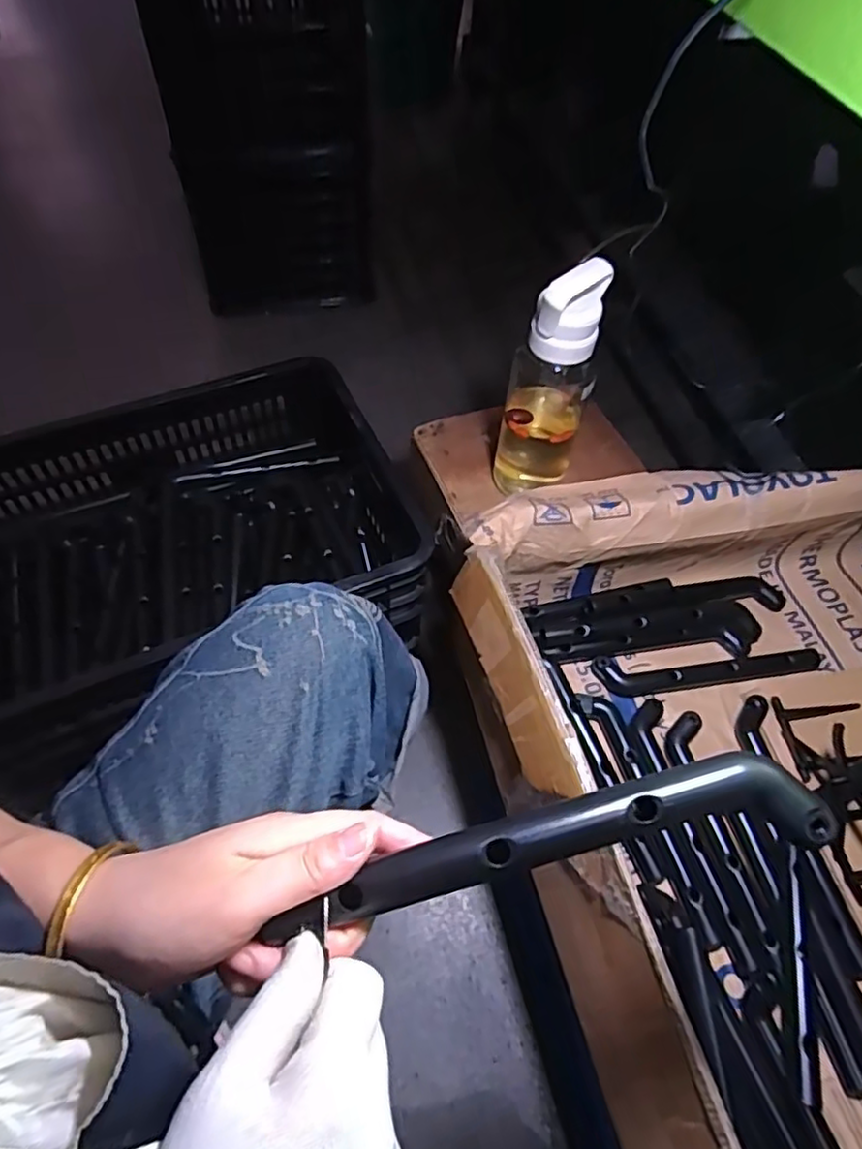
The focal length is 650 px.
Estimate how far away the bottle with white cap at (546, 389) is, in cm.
73.1
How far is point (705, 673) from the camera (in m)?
0.690
